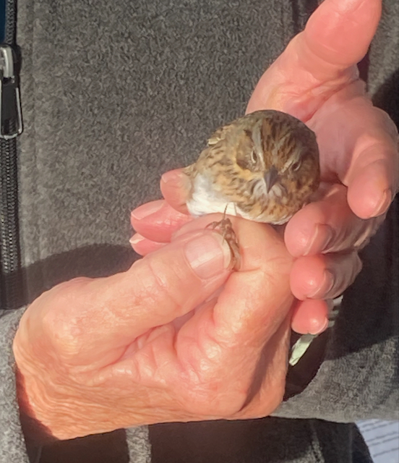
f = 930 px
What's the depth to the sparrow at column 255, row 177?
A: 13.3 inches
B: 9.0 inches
A

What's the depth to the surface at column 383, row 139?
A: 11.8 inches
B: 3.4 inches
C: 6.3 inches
A

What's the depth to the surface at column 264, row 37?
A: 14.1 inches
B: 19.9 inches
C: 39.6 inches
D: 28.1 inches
A

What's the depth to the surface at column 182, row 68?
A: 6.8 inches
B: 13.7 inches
B

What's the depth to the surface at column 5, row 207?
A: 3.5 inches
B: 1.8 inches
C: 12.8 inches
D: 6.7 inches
C

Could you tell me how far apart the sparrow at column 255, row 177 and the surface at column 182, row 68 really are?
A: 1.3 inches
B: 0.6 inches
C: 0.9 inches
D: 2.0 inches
D

